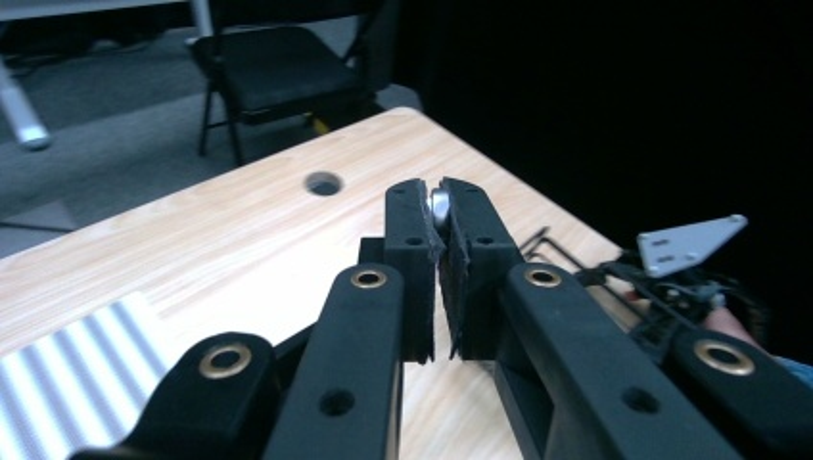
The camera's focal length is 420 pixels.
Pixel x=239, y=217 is 0.0 inches above the tabletop.
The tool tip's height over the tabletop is 11.8 inches.
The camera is 14.7 inches above the tabletop.
